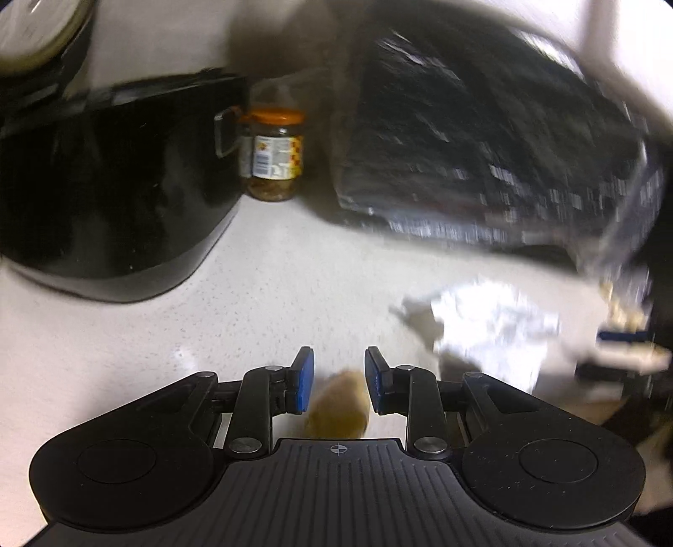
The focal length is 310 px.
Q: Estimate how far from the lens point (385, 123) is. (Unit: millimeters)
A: Looks like 280 millimeters.
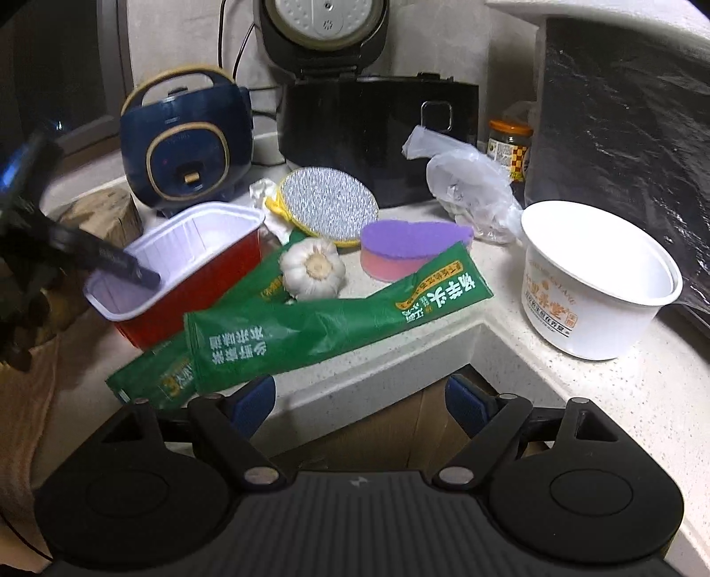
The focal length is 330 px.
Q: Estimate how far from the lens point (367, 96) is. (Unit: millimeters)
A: Looks like 328 millimeters.
